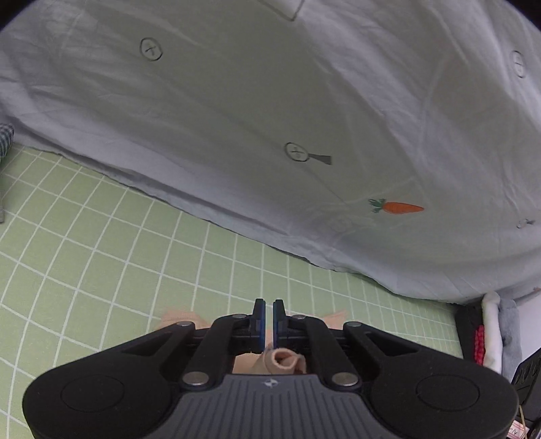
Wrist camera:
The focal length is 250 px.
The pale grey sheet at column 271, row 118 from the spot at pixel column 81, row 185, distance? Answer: The distance is about 23.0 centimeters.
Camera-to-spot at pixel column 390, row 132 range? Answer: Roughly 19.4 centimeters.
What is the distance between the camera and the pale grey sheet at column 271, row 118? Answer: About 21.6 centimeters.
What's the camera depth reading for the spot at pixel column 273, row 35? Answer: Its depth is about 14.2 centimeters.
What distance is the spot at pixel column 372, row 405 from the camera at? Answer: 4.8 centimeters.
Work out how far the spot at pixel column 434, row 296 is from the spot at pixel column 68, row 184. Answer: That's roughly 64.3 centimeters.
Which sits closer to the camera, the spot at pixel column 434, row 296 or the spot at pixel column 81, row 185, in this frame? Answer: The spot at pixel column 81, row 185 is nearer the lens.
